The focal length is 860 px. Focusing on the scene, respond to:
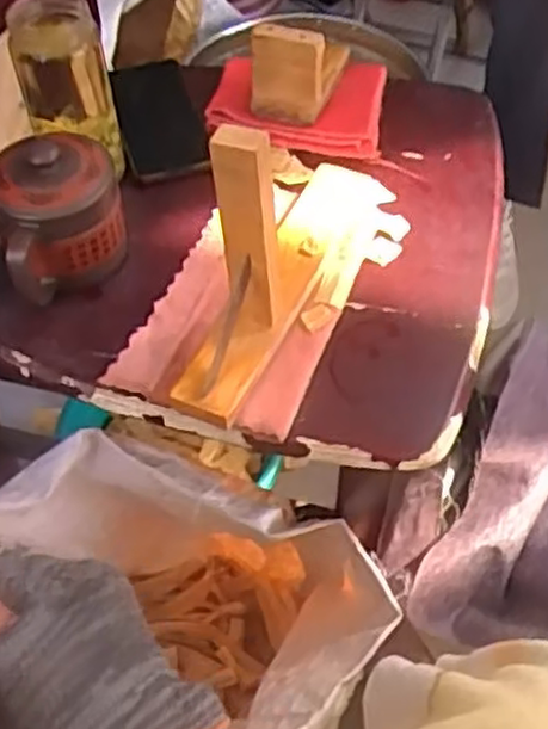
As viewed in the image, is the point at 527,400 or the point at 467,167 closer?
the point at 467,167

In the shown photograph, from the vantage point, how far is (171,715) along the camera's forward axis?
0.279 metres

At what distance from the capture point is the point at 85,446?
74.4 centimetres

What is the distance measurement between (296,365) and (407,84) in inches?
13.82

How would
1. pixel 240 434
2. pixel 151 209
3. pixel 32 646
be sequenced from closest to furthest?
pixel 32 646 → pixel 240 434 → pixel 151 209

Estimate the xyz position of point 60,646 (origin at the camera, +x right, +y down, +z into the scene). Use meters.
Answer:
(-0.068, 0.090, 0.271)

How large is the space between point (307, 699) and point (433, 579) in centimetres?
22.2

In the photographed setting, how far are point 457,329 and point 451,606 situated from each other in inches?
11.38

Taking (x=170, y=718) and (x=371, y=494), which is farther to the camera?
(x=371, y=494)

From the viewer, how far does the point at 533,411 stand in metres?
0.882

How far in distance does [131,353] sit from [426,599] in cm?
36.1

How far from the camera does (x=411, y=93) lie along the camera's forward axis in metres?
0.816

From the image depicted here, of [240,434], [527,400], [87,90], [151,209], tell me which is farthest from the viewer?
[527,400]

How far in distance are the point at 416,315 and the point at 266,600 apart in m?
0.378

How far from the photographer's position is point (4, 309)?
64.4cm

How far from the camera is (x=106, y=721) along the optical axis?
26.6 centimetres

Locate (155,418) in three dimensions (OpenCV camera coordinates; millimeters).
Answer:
(-85, 39, 617)

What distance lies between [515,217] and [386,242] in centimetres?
57.2

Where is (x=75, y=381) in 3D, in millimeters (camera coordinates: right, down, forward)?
(-143, 12, 621)

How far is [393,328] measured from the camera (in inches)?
25.47

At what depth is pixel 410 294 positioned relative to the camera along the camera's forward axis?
0.666 metres

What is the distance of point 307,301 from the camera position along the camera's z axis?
0.644 m
